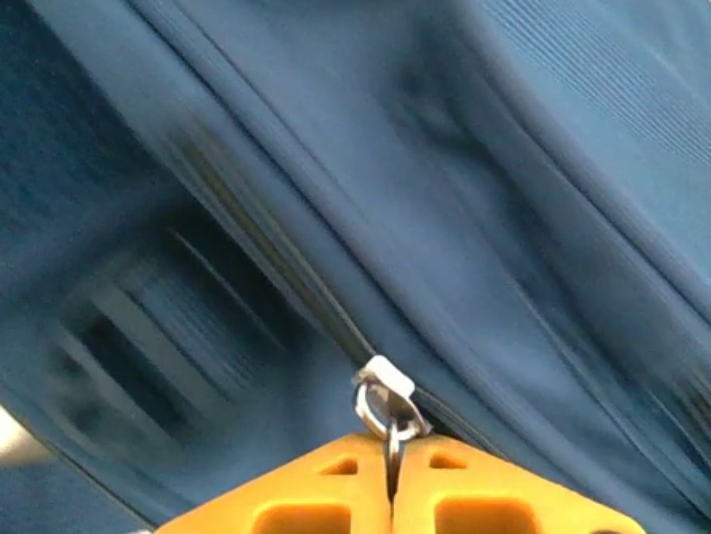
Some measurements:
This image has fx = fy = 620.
> Please tell me the depth of the surface at 396,477 as seen from the camera.
3.1 inches
> Depth of the surface at 370,482 from the viewer?
3.0 inches
> How far does the surface at 303,491 lie from the point of view of this shot?
2.9 inches
> At what distance from the camera does the surface at 373,469 appear?
3.1 inches
> Please determine how far apart the surface at 370,482 and the surface at 303,491 are.
0.3 inches
> What's the range from the camera to the surface at 510,504?
2.8 inches
